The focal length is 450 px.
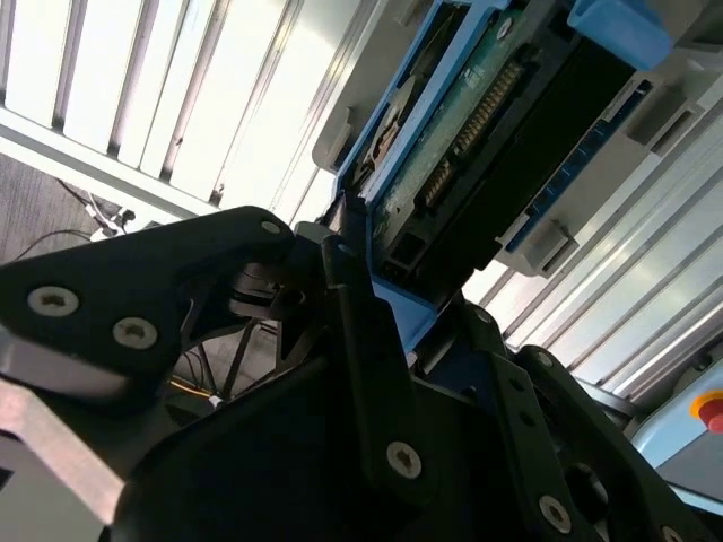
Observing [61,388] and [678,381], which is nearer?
[61,388]

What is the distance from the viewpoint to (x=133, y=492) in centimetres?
5.3

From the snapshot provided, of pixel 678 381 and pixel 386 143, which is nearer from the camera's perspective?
pixel 386 143

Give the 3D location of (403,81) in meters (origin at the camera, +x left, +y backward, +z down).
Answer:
(-0.019, -0.195, -0.082)

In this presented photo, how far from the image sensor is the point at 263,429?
0.067 meters

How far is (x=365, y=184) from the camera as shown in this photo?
0.588 ft

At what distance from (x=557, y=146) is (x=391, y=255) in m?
0.049

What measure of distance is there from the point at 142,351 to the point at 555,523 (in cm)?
6.7

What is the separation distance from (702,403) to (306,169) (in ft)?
1.307

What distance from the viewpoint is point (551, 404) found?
0.109 meters

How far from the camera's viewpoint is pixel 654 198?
338 mm

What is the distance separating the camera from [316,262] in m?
0.114

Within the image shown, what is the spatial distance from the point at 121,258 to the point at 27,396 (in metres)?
0.027

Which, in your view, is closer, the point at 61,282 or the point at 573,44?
the point at 61,282

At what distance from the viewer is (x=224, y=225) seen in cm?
10.1

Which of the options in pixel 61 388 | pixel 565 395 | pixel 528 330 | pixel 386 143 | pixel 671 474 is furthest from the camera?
pixel 671 474

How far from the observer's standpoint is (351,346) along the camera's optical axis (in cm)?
8.1

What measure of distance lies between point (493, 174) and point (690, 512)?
0.080m

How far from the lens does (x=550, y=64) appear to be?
0.096 metres

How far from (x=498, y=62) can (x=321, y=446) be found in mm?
92

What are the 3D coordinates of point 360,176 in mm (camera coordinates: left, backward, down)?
(-1, -192, -39)

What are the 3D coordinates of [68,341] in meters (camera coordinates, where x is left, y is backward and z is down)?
(0.040, -0.061, 0.010)

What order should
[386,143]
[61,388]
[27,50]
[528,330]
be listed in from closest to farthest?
[61,388] < [386,143] < [27,50] < [528,330]
